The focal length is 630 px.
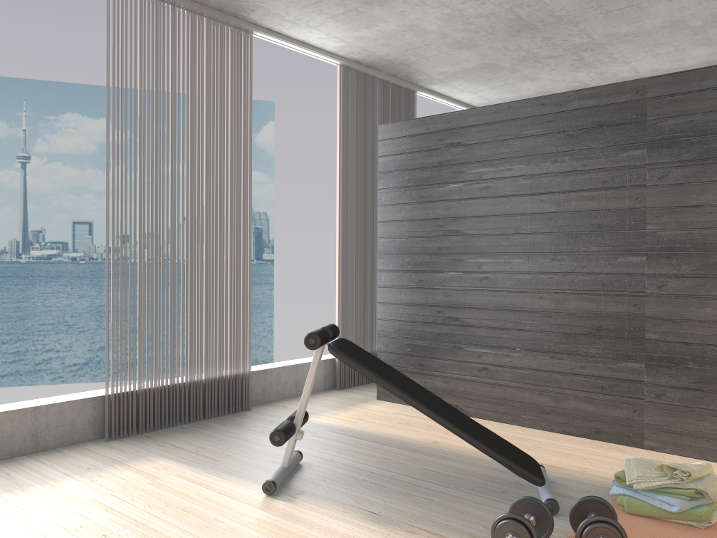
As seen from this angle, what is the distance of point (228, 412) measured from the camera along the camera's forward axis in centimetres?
445

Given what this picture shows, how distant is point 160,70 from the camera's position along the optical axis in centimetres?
398

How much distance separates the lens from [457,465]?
10.9 ft

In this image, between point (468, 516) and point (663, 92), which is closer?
point (468, 516)

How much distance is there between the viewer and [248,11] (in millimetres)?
4271

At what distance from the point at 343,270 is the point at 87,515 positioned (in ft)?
9.97

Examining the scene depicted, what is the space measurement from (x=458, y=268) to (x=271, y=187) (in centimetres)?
3051

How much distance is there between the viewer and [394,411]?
4546 mm

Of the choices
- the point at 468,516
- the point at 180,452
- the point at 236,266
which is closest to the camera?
the point at 468,516

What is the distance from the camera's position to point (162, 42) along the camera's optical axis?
4.03 m

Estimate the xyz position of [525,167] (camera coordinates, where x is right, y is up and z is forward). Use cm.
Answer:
(109, 66, 412)

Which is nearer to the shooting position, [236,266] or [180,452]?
[180,452]

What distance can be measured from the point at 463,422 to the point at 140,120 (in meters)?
2.62

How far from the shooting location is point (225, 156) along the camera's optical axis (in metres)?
4.43

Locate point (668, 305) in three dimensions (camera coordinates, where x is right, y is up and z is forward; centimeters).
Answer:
(175, -20, 356)

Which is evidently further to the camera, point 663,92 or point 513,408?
point 513,408

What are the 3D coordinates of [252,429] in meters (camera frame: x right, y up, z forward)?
(-0.68, -1.02, 4.04)

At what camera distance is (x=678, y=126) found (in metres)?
3.52

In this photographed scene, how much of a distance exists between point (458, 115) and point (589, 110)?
93 centimetres

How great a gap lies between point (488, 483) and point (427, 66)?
12.0 feet

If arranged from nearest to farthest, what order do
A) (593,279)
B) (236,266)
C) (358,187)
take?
(593,279), (236,266), (358,187)

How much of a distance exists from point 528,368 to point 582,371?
35 cm

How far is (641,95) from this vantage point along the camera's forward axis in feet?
12.0
